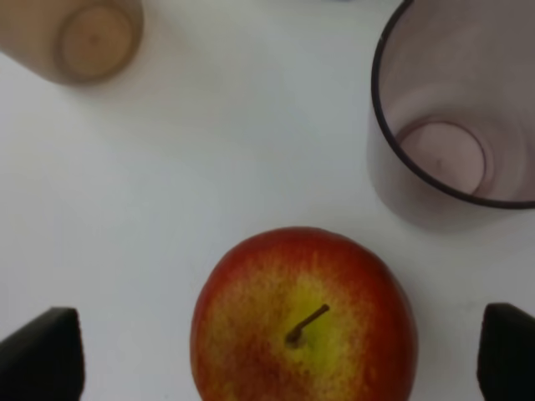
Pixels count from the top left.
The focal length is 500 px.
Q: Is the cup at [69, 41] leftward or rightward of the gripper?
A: To line up with the cup at [69, 41], the gripper must shift left.
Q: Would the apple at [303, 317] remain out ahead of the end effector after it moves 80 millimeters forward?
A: no
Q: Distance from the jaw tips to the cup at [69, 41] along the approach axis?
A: Depth-wise, along the approach, the cup at [69, 41] lies in front of the fingers by 138 millimeters.
